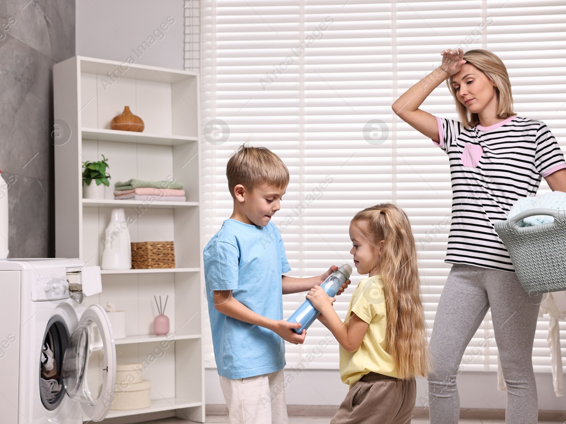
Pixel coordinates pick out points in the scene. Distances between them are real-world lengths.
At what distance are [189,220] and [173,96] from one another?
73 centimetres

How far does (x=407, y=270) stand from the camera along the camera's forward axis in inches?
55.8

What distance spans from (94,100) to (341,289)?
1.96m

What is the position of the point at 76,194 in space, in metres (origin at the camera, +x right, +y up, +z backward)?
(-0.97, 0.08, -2.45)

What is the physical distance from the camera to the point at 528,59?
2.76m

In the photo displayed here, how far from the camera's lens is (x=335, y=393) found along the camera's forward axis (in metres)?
2.80

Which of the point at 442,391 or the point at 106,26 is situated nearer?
the point at 442,391

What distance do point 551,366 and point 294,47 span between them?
86.0 inches

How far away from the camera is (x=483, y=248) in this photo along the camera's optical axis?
153 centimetres

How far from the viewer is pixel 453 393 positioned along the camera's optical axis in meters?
1.53

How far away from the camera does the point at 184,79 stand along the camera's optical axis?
288 centimetres

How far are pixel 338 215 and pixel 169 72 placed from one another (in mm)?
1192

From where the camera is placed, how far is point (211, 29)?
2.97 metres

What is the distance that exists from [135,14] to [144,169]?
902 mm

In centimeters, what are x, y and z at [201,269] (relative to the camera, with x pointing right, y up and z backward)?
(-43, -31, -277)

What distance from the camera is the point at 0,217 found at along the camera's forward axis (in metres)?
1.99

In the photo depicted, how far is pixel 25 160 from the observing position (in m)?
2.44

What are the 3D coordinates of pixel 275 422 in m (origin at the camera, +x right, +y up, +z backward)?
(-0.02, -0.60, -1.48)

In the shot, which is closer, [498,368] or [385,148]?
[498,368]

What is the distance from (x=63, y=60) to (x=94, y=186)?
0.78 metres

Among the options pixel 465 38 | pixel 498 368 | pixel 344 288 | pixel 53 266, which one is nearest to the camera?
pixel 344 288

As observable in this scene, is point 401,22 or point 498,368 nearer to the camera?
point 498,368

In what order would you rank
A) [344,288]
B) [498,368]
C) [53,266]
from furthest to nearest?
[498,368] > [53,266] > [344,288]
